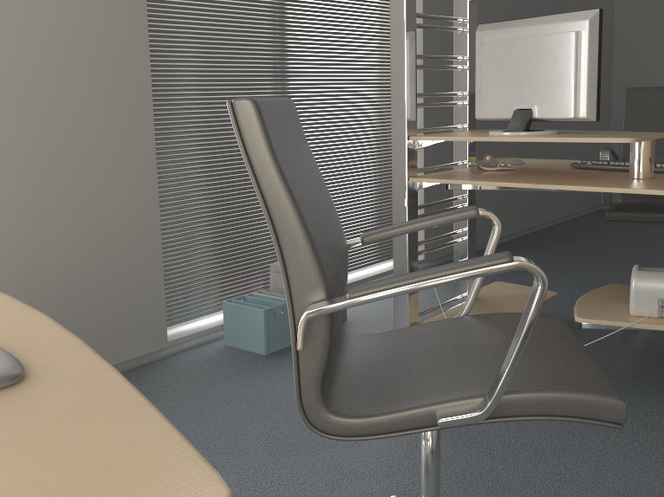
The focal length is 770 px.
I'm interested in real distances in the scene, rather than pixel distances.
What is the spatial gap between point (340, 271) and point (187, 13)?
2.09 m

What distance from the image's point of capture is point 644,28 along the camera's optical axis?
665 centimetres

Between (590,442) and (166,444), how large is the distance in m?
1.93

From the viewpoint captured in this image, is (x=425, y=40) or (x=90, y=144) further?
(x=425, y=40)

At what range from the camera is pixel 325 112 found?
399cm

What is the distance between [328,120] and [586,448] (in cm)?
225

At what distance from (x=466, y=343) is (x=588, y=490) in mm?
768

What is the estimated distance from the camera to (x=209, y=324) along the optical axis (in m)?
3.46

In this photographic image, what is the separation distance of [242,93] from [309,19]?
61cm

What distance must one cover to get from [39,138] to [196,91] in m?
0.82

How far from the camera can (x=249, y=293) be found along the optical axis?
3.67 metres

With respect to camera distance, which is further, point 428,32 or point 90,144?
point 428,32

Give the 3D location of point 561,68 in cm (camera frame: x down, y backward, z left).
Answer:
(-62, -267, -79)

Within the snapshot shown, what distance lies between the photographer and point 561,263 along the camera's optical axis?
4763mm

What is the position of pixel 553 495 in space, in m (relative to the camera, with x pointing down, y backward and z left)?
(0.64, -2.05, -0.58)

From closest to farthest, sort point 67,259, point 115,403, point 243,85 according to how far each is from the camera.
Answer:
point 115,403, point 67,259, point 243,85

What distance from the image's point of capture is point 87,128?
9.23ft

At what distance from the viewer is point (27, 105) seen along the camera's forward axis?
2.62 metres

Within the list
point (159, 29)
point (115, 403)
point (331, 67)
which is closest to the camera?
point (115, 403)

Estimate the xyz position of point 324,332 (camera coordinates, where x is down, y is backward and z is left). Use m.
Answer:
(0.14, -1.32, 0.01)

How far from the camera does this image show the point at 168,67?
3.16m

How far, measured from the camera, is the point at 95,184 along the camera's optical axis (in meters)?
2.87

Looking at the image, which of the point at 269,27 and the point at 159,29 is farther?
the point at 269,27
